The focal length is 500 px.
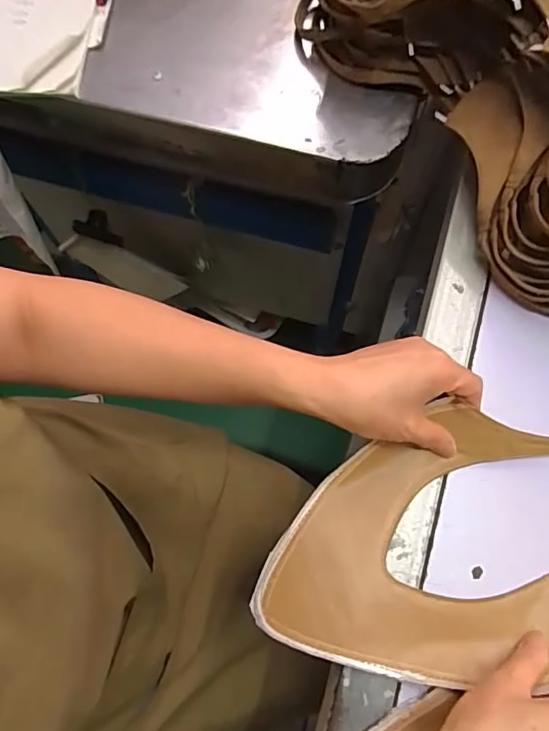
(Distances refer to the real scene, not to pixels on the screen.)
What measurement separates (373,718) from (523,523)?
0.17 m

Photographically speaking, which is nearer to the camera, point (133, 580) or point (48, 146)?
point (133, 580)

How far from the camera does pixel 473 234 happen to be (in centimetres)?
43.7

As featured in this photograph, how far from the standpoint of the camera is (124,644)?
1.288 ft

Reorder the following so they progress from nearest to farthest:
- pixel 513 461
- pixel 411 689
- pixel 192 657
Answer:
pixel 411 689, pixel 513 461, pixel 192 657

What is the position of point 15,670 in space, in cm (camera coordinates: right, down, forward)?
(-14.1, 16.7, 25.8)

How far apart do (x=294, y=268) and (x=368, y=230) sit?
13.4 cm

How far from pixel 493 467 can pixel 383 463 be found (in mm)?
84

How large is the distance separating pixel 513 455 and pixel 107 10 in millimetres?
537

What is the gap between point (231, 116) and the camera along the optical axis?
1.522ft

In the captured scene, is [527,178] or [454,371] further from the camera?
[527,178]

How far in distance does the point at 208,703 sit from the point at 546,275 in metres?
0.49

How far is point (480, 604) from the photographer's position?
0.34 metres

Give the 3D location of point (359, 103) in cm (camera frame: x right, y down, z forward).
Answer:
(7.6, -22.9, 47.4)

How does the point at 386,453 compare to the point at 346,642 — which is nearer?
the point at 346,642

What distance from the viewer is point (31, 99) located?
1.599 feet

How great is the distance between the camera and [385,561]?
34.9 centimetres

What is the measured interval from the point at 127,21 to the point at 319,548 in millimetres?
527

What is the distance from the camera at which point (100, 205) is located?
758 mm

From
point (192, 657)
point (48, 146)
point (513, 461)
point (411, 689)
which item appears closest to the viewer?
point (411, 689)

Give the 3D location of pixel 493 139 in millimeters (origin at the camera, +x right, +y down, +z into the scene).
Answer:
(170, -173, 412)

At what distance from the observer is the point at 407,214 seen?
0.68 m

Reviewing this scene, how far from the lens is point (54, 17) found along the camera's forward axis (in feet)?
1.65
